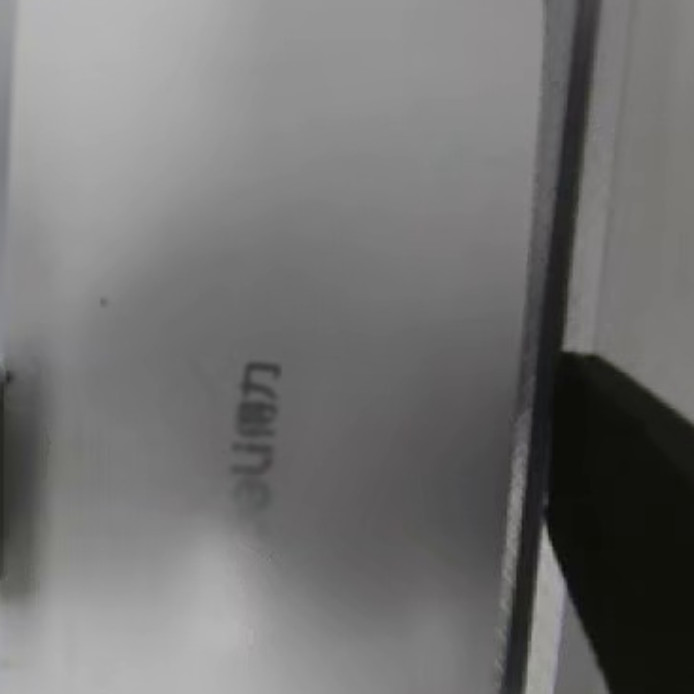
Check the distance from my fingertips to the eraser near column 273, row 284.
about 2.3 cm
